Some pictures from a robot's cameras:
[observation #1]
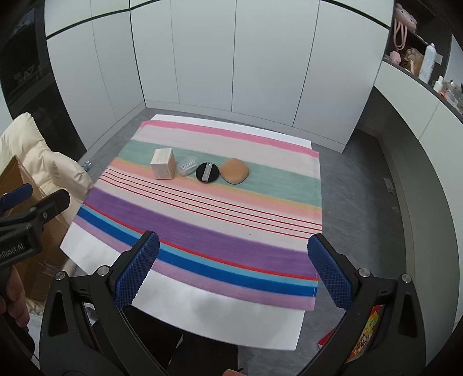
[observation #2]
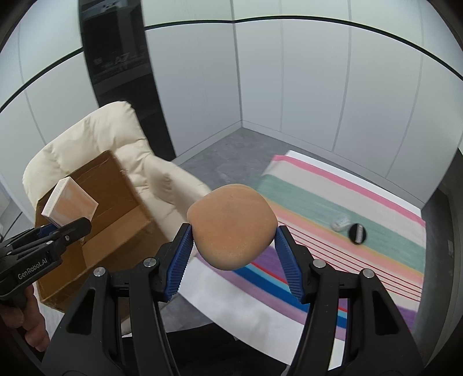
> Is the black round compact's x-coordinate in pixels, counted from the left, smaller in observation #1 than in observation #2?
yes
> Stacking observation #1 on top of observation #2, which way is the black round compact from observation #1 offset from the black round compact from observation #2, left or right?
left
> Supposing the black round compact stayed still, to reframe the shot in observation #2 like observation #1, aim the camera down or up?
down
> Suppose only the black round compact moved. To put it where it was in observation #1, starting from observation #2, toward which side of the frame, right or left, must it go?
left
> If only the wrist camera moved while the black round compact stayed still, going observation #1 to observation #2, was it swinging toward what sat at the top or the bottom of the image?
the top
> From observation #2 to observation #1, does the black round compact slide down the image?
no
